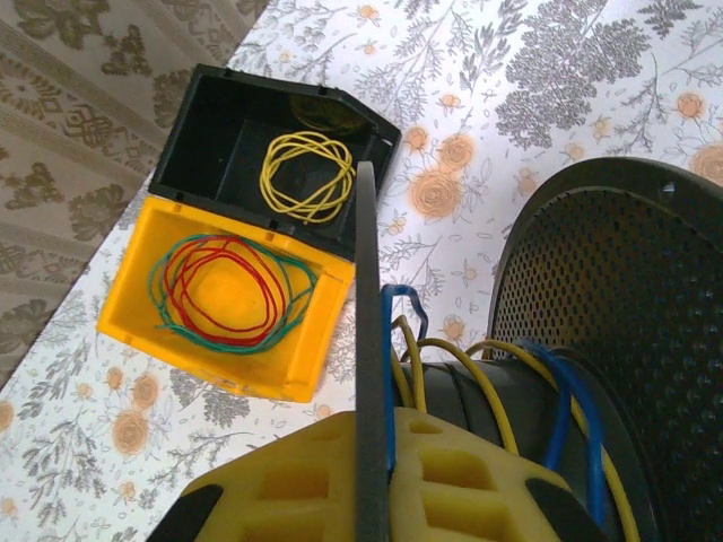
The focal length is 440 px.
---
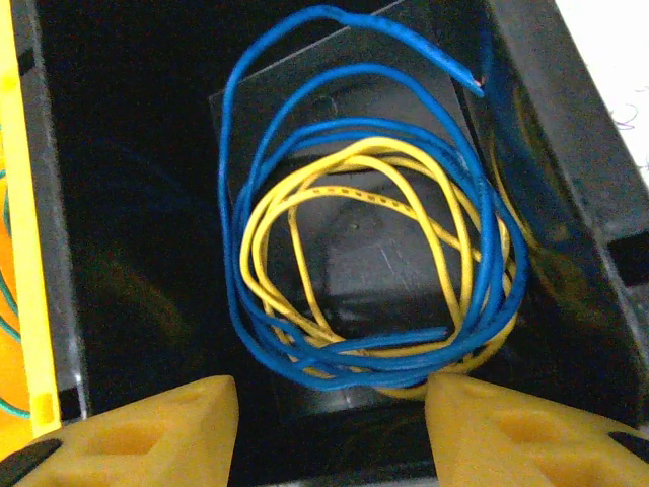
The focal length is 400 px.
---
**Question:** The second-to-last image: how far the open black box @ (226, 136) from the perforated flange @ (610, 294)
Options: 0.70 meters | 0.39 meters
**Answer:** 0.39 meters

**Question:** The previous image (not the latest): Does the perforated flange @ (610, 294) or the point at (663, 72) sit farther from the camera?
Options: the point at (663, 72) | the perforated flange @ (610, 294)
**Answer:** the point at (663, 72)

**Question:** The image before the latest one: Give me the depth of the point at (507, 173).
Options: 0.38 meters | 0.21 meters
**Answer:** 0.38 meters

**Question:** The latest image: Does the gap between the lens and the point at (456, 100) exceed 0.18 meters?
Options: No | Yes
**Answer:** No

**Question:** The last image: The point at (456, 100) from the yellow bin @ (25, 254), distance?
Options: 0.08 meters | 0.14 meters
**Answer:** 0.14 meters

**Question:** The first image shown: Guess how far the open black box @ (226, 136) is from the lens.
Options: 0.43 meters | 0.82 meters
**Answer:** 0.43 meters

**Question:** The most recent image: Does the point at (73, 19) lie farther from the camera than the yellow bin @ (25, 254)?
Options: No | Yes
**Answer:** Yes

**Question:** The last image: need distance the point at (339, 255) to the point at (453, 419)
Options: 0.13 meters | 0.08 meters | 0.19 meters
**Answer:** 0.08 meters

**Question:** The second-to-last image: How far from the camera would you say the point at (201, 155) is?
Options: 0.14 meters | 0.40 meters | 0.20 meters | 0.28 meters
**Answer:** 0.40 meters

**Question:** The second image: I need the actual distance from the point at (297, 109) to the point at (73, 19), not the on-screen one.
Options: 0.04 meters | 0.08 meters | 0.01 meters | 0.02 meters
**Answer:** 0.08 meters

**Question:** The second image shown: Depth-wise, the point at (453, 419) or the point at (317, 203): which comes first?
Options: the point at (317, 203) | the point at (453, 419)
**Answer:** the point at (453, 419)

